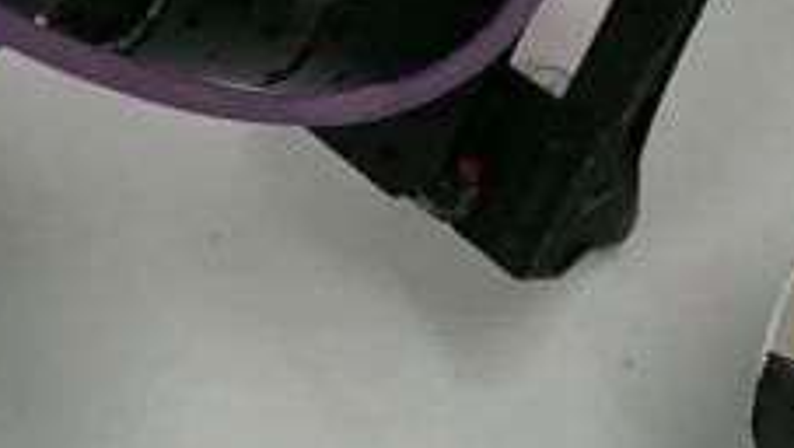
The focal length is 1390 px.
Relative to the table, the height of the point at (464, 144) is 0.094 meters.
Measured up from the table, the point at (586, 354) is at 0.000 meters.
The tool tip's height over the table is 0.283 meters.
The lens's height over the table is 0.416 meters.
